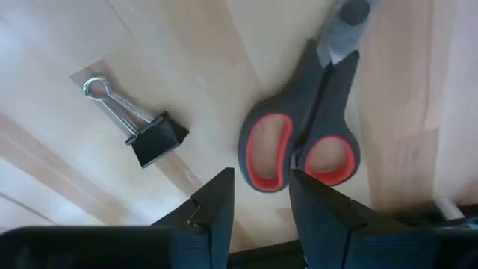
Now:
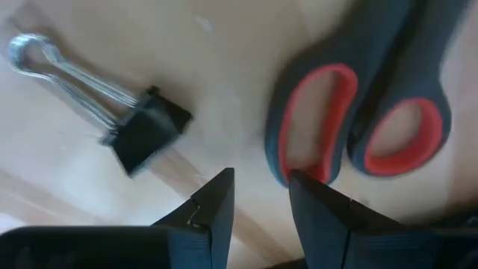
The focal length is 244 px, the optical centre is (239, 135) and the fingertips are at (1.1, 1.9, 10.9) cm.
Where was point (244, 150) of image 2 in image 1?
[222, 155]
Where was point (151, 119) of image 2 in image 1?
[161, 132]
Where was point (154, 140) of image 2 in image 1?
[161, 145]
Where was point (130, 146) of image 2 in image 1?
[144, 147]
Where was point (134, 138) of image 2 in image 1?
[147, 142]
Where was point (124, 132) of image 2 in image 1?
[141, 137]
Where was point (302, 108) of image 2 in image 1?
[260, 137]
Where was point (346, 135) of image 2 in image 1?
[289, 158]
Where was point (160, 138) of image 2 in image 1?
[165, 144]
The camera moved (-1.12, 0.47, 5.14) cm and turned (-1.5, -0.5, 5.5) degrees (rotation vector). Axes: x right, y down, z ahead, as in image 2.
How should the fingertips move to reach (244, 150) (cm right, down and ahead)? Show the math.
Match in image 1: (222, 155)
Lens distortion: small
Without the rotation = (222, 155) rotated by (1.5, 0.5, -5.5) degrees = (226, 150)
Parallax in x = 226 − 244 = -18 px
Pixels from centre = 226 − 239 = -13 px
Depth = (focal length × move right − pixels from centre × move ahead) / parallax = (244 × (-1.12) − (-13) × 5.14) / (-18) = (-273.28 − (-66.82)) / (-18) = -206.46 / (-18) = 11.5 cm
Right of the camera = (x − centre x) × depth / focal length = (244 − 239) × 11.5 / 244 = 0.2 cm
Down from the camera = (y − centre y) × depth / focal length = (150 − 135) × 11.5 / 244 = 0.7 cm
From the fingertips = (right, down, depth) − fingertips = (0.2, 0.7, 11.5) − (1.1, 1.9, 10.9) = (-0.9, -1.2, 0.6) cm
If I closed now, would that point be between the fingertips? maybe
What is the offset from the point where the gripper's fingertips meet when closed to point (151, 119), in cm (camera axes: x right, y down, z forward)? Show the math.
Match in image 1: (161, 132)
Lens distortion: small
Without the rotation = (161, 132) rotated by (1.5, 0.5, -5.5) degrees = (163, 133)
Parallax in y = 133 − 119 = 14 px
Pixels from centre = 133 − 135 = -2 px
Depth = (focal length × move down − pixels from centre × move ahead) / parallax = (244 × 0.47 − (-2) × 5.14) / 14 = (114.68 − (-10.28)) / 14 = 124.96 / 14 = 8.9 cm
Right of the camera = (x − centre x) × depth / focal length = (151 − 239) × 8.9 / 244 = -3.2 cm
Down from the camera = (y − centre y) × depth / focal length = (119 − 135) × 8.9 / 244 = -0.6 cm
From the fingertips = (right, down, depth) − fingertips = (-3.2, -0.6, 8.9) − (1.1, 1.9, 10.9) = (-4.3, -2.5, -2.0) cm
If I closed now, would that point be between the fingertips? no
